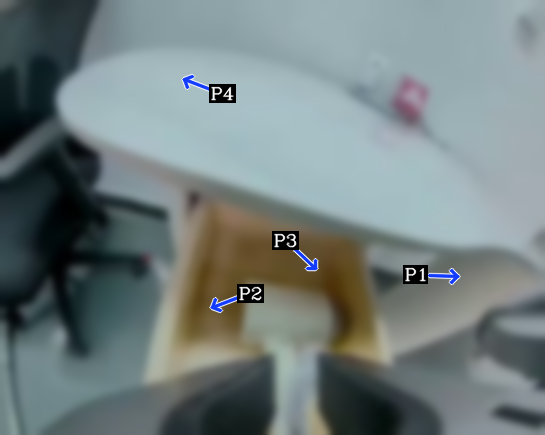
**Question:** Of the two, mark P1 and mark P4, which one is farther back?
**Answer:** Looks like mark P1.

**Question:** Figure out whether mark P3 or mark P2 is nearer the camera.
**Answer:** Closer: mark P2

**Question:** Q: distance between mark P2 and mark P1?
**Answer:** They're about 66.3 cm apart.

